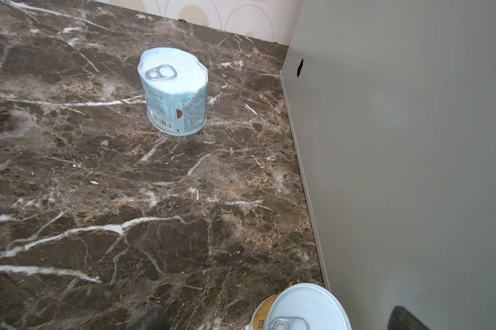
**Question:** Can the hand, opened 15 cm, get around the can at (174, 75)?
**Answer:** yes

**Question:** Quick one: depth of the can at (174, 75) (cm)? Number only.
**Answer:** 25.5

